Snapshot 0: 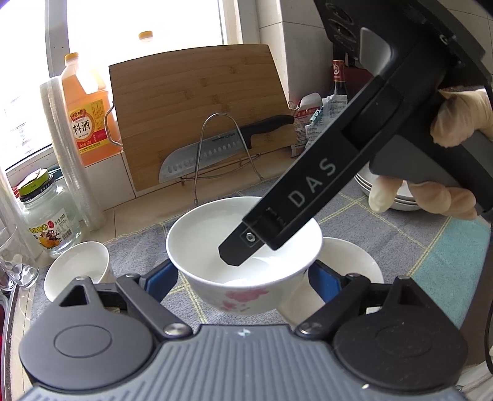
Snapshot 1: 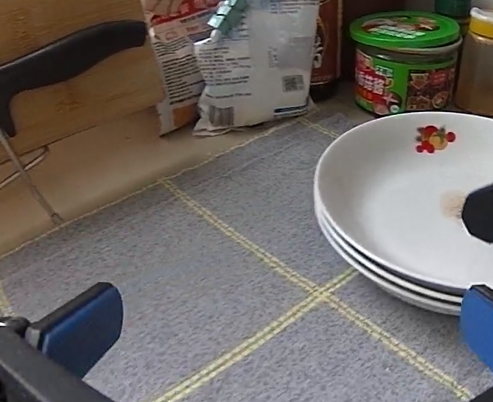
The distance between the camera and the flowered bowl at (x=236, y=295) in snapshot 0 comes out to 10.4 cm.
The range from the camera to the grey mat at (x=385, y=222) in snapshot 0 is 31.8 cm.
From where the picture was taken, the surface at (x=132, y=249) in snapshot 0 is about 32.3 cm away.
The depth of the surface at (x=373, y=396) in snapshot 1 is 23.1 cm.
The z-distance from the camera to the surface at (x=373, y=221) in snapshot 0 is 32.5 cm.
